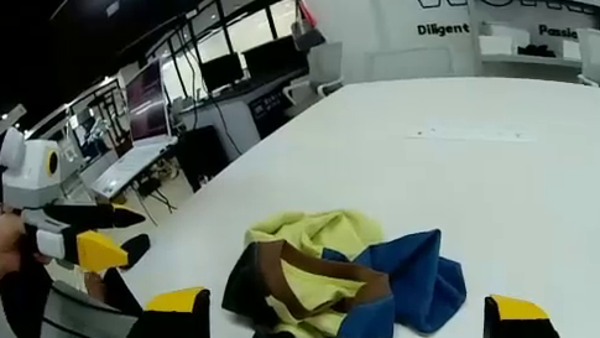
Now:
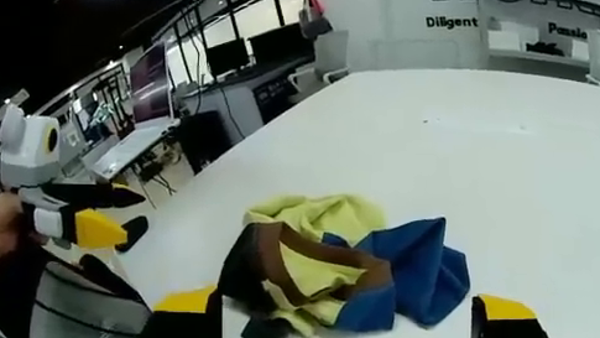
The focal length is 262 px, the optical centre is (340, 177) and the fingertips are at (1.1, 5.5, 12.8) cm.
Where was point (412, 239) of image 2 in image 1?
[409, 252]
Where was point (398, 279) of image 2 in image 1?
[397, 290]
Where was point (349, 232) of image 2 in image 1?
[347, 246]
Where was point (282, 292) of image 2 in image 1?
[285, 307]
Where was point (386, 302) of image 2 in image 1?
[385, 313]
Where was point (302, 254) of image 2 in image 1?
[303, 270]
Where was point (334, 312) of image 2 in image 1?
[336, 324]
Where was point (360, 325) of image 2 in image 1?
[362, 335]
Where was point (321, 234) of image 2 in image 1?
[320, 250]
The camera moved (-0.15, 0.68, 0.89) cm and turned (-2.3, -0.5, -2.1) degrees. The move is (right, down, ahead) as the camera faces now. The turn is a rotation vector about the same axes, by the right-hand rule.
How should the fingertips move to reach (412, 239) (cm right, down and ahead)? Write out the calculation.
In image 1: (409, 252)
Lens distortion: small
With the camera's turn undone = (409, 252) rotated by (2.3, 0.5, 2.1) degrees = (408, 243)
Parallax in x = 408 - 412 = -4 px, too small to triangulate
Estimated depth ≈ 24.9 cm
Right of the camera ≈ 7.2 cm
Down from the camera ≈ 6.2 cm
From the fingertips = (right, down, depth) - fingertips = (7.2, 6.2, 24.9) - (1.1, 5.5, 12.8) = (6.1, 0.7, 12.1) cm
Between the fingers? no
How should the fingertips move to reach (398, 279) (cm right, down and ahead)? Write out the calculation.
In image 1: (397, 290)
Lens distortion: small
With the camera's turn undone = (397, 290) rotated by (2.3, 0.5, 2.1) degrees = (395, 280)
Parallax in x = 395 - 398 = -3 px, too small to triangulate
Estimated depth ≈ 23.5 cm
Right of the camera ≈ 5.7 cm
Down from the camera ≈ 9.8 cm
From the fingertips = (right, down, depth) - fingertips = (5.7, 9.8, 23.5) - (1.1, 5.5, 12.8) = (4.6, 4.3, 10.7) cm
Between the fingers? no
